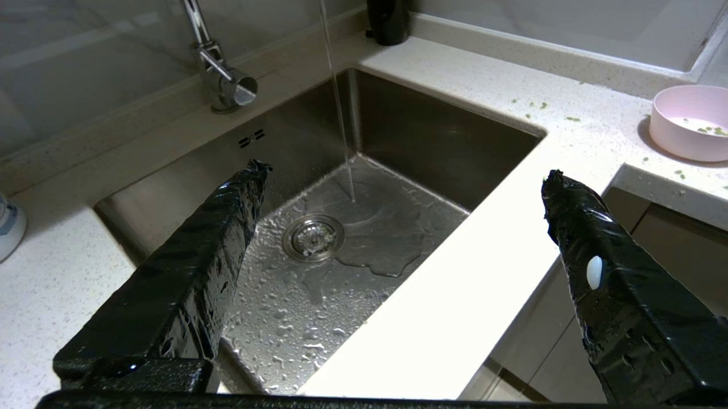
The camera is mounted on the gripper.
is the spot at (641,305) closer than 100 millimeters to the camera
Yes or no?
yes
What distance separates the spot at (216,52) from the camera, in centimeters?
Roughly 58.0 centimeters from the viewpoint.
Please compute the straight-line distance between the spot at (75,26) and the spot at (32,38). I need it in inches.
Around 2.0 inches, point to point.
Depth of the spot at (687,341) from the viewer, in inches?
Maybe 2.7 inches.
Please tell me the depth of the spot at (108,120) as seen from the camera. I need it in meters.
Roughly 0.576 meters from the viewpoint.
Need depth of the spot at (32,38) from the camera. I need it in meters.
Looks like 0.483 meters.
